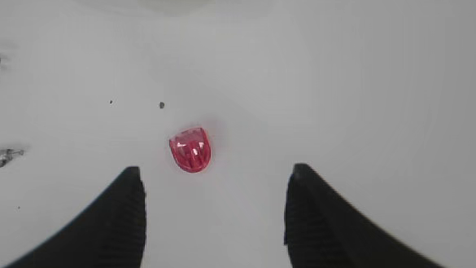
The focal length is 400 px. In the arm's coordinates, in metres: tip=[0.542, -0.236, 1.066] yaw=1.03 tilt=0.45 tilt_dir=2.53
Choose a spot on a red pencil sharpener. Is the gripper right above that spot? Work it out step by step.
Red pencil sharpener: at (192, 151)
Where the gripper would land: (198, 124)
Offset right in the picture ≈ -0.007 m
Offset up in the picture ≈ -0.024 m
Picture right, in the arm's axes = (cos(yaw), sin(yaw)) = (cos(1.03), sin(1.03)) = (0.515, 0.857)
Picture up, in the arm's axes = (-sin(yaw), cos(yaw)) = (-0.857, 0.515)
Move = offset right · picture right + offset up · picture up = -0.007 · (0.515, 0.857) + (-0.024) · (-0.857, 0.515) = (0.017, -0.018) m
Goal = tip + move = (0.542, -0.236) + (0.017, -0.018) = (0.559, -0.254) m
Distance to move = √(0.017² + (-0.018)²) = 0.025 m
Lined up (within 0.02 m)? 0.025 ≥ 0.02, so no
